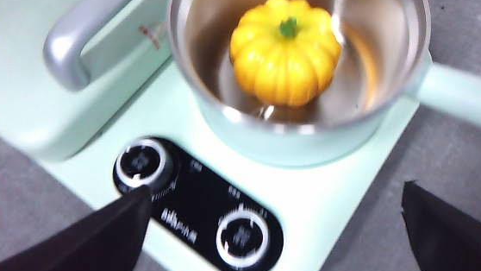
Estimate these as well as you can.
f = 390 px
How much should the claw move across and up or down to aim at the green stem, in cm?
right 0.8 / up 2.5

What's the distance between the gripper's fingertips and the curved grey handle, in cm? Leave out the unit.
19.3

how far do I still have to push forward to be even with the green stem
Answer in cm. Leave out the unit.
15.7

